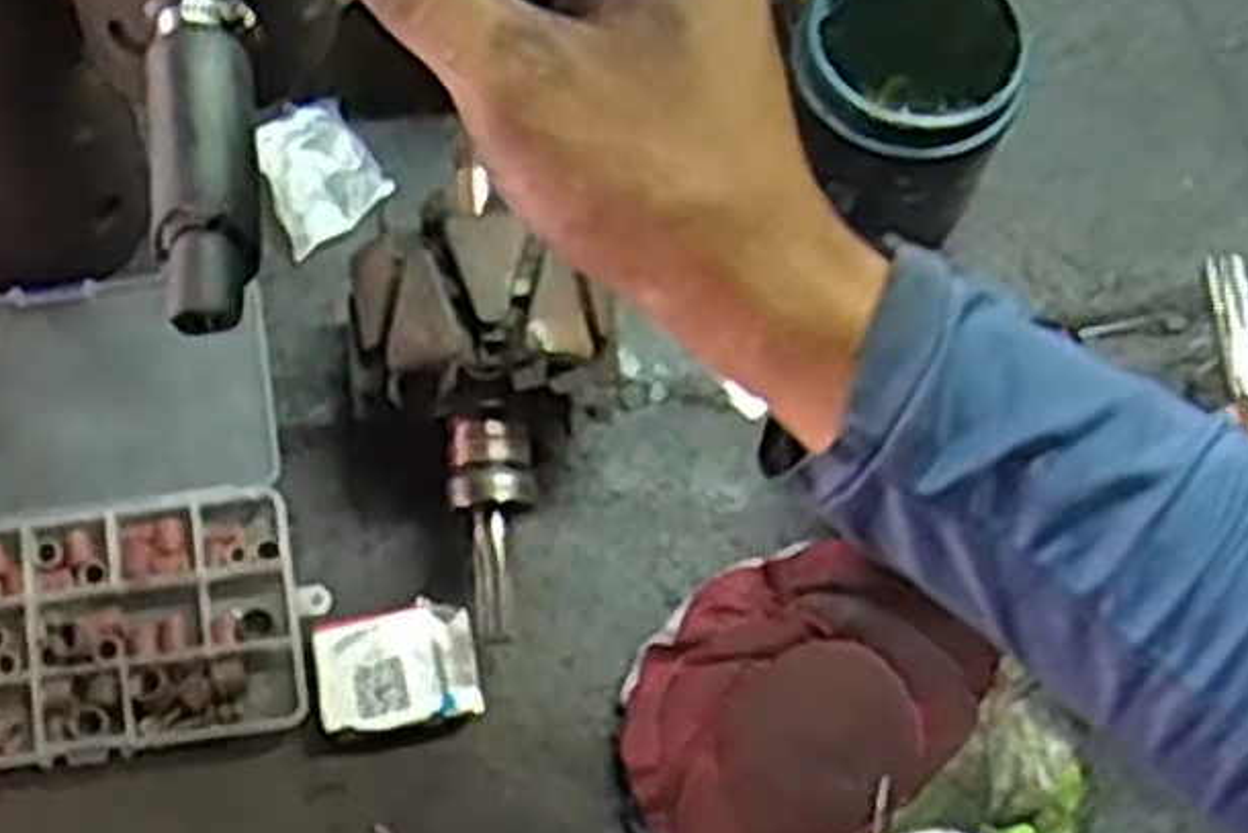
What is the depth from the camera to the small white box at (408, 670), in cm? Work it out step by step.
Opposite edges: (312, 681), (478, 656)
True size across the line of sight: about 6.5 cm
Size in the image = sqrt((478 - 312)^2 + (681 - 656)^2) = 168 px
Focal length: about 1590 px
Distance from the camera = focal length * true size / size in the image = 1590 * 6.5 / 168 = 61.5 cm
